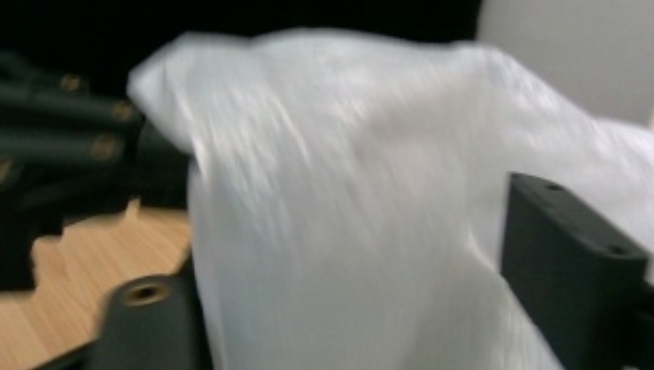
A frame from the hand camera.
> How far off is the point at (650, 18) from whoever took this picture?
4.7 ft
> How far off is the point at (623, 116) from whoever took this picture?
5.3 ft
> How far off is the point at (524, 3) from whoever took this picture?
5.5 ft
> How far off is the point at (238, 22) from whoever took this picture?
4.2 ft
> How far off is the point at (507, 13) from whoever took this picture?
5.7 ft
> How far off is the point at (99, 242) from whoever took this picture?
1.5 ft
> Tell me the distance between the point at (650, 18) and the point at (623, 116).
1.1 ft
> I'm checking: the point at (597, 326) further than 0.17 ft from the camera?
Yes
